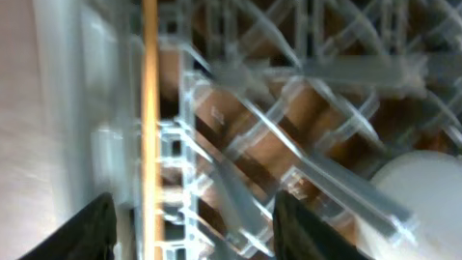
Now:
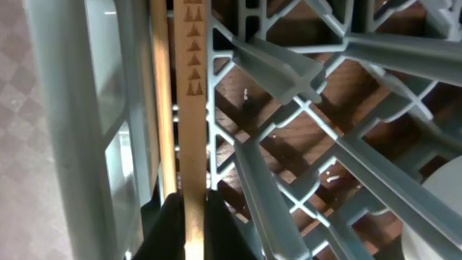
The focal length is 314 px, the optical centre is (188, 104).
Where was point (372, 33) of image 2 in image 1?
[318, 55]
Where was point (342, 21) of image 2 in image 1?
[293, 47]
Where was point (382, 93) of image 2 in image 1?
[332, 110]
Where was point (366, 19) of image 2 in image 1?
[312, 46]
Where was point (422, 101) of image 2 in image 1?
[363, 114]
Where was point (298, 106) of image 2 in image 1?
[260, 120]
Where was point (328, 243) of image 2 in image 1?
hidden
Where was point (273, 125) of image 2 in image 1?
[239, 137]
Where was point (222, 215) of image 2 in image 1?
on the gripper
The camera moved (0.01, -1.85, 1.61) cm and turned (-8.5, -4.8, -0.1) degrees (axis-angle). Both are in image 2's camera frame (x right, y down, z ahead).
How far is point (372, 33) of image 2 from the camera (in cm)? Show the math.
In image 1: (318, 55)
Lens distortion: small
With the camera's turn undone = (318, 55) rotated by (8.5, 4.8, 0.1) degrees = (356, 3)
Shift in y = 3 - 33 = -30 px
Pixels from centre = 3 - 104 = -101 px
Depth = (focal length * move down - pixels from centre * move ahead) / shift = (314 * (-1.85) - (-101) * 1.61) / (-30) = (-580.9 - (-162.61)) / (-30) = -418.29 / (-30) = 13.9 cm
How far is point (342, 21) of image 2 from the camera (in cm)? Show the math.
In image 1: (293, 47)
Lens distortion: small
With the camera's turn undone = (293, 47) rotated by (8.5, 4.8, 0.1) degrees = (328, -5)
Shift in y = -5 - 21 = -26 px
Pixels from centre = -5 - 104 = -109 px
Depth = (focal length * move down - pixels from centre * move ahead) / shift = (314 * (-1.85) - (-109) * 1.61) / (-26) = (-580.9 - (-175.49)) / (-26) = -405.41 / (-26) = 15.6 cm
